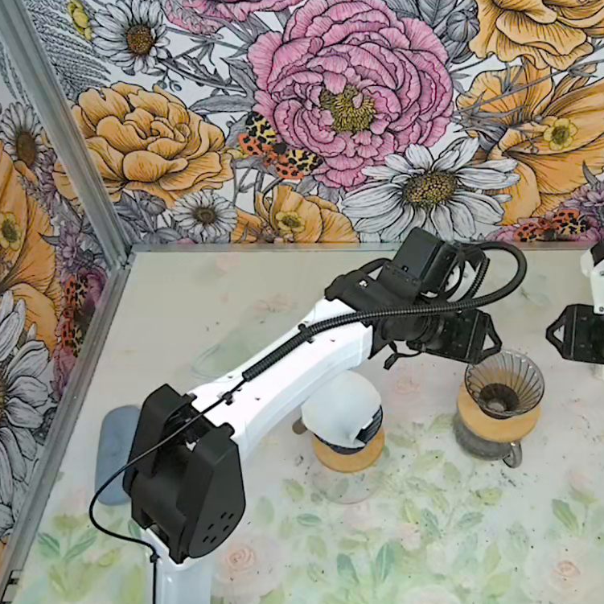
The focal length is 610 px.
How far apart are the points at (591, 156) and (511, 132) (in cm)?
16.2
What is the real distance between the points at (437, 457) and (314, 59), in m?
0.660
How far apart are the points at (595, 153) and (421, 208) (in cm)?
33.7
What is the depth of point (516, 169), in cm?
113.7
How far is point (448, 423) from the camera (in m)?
0.986
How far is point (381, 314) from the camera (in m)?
0.597
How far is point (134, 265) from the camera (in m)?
1.218
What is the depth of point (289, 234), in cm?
126.7
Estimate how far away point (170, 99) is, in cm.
102.5
